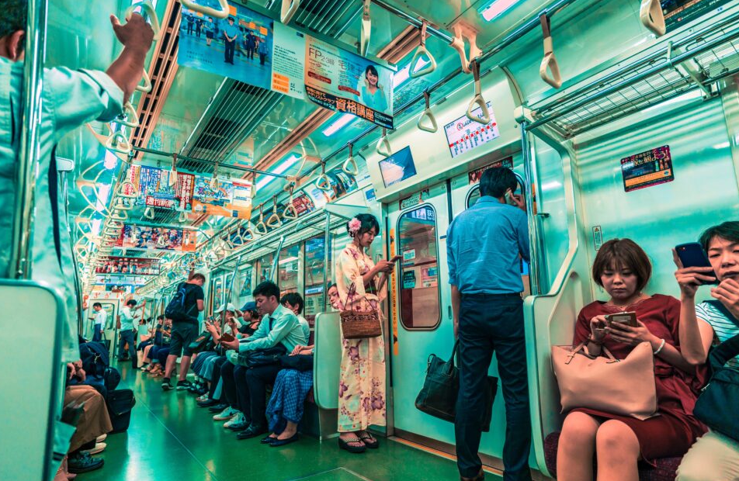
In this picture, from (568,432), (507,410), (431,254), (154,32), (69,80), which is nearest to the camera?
(69,80)

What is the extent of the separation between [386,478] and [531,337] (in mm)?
1574

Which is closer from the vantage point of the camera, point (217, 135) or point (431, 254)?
point (431, 254)

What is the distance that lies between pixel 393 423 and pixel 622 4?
13.5 feet

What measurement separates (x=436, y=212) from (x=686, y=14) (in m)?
2.39

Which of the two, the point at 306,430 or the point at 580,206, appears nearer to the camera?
the point at 580,206

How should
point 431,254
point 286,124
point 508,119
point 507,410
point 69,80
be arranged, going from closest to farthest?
1. point 69,80
2. point 507,410
3. point 508,119
4. point 431,254
5. point 286,124

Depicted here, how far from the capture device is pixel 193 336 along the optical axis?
744 centimetres

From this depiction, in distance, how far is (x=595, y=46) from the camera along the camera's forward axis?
305 cm

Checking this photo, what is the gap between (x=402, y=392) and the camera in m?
4.29

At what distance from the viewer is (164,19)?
3608mm

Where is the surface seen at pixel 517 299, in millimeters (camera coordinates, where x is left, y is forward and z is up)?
(-981, 2761, -393)

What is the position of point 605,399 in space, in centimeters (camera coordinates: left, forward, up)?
(-108, 190, -73)

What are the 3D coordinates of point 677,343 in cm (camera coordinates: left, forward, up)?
(-156, 209, -52)

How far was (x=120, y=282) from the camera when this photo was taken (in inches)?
788

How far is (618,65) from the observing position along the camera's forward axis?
90.0 inches

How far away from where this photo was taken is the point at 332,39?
3337mm

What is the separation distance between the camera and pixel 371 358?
13.1 feet

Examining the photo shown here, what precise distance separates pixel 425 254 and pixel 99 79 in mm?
3409

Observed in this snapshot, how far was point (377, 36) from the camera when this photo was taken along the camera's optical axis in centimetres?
379

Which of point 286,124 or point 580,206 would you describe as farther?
point 286,124

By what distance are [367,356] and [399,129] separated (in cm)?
232

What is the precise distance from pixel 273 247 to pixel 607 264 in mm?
6249
